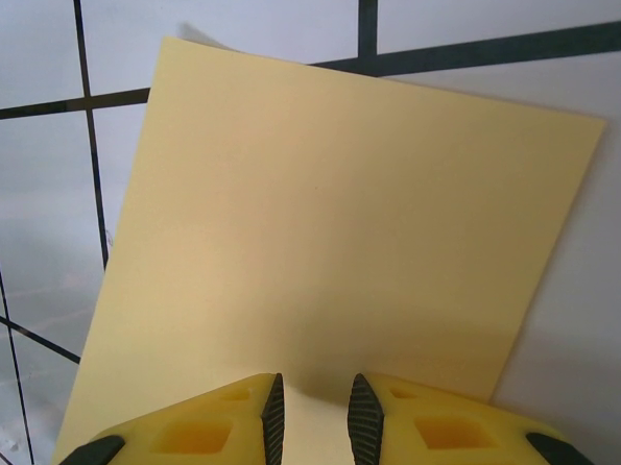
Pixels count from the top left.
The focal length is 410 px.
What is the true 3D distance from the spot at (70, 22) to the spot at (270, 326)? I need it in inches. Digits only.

4.5

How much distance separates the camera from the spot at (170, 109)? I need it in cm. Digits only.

10.9

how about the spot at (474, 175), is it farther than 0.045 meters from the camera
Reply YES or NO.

YES

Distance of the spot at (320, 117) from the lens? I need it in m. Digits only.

0.085

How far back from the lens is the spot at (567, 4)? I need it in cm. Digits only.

5.9

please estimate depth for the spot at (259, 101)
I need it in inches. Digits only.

3.7

